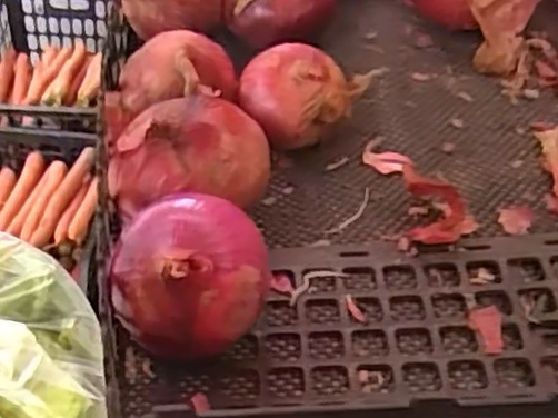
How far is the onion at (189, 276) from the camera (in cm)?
43.6
